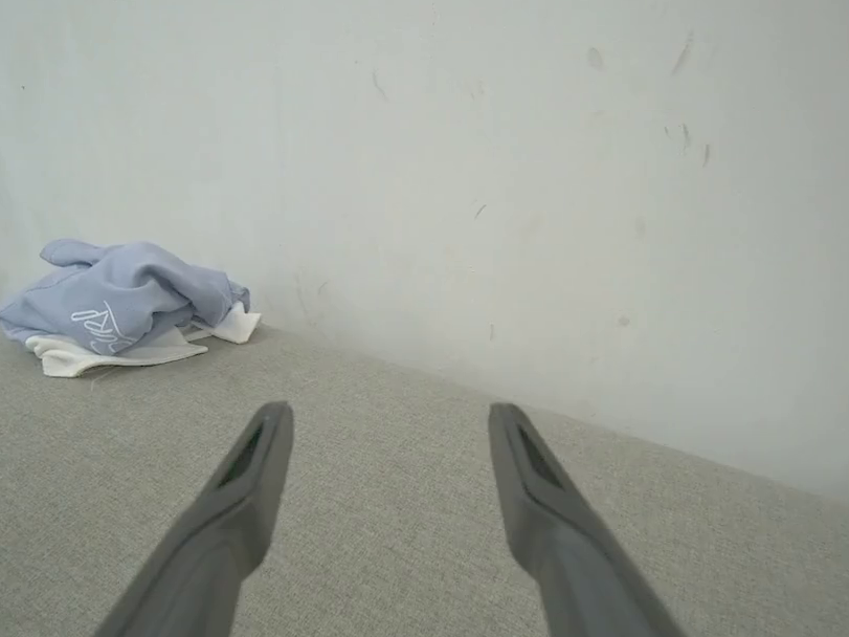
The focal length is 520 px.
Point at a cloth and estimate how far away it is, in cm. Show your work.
Pixel: (118, 288)
Edges: (121, 352), (125, 244)
Size in the image = √((125 - 121)² + (352 - 244)²) = 108 px
Actual size ≈ 9.2 cm
Distance from the camera = focal length × actual size / size in the image = 520 × 9.2 / 108 = 44.3 cm
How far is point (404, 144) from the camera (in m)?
0.51
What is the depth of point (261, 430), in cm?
9.8
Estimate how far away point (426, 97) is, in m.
0.48
